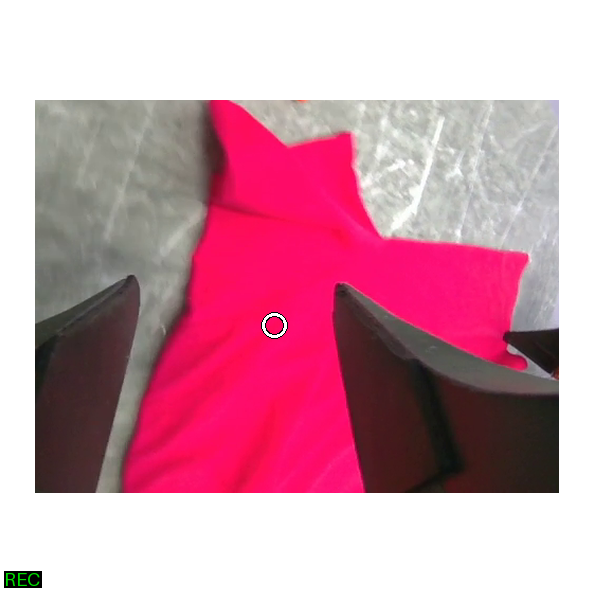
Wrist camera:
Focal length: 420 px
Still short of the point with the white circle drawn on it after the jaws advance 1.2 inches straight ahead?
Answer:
yep
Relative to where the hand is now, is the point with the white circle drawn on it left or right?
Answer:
right
